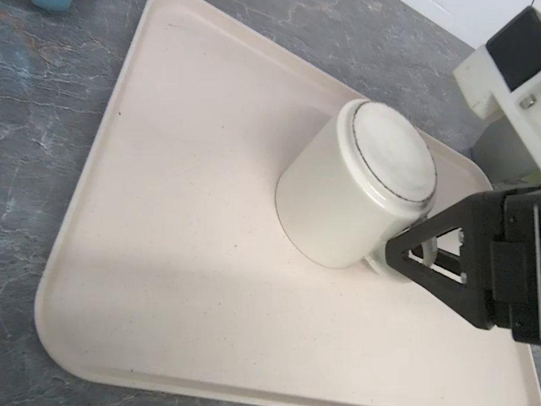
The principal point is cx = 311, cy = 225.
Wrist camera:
Question: Report x, y, z in millimeters for the white mug, relative to the camera, with axes x right, y down, z forward.
Answer: [27, -23, 234]

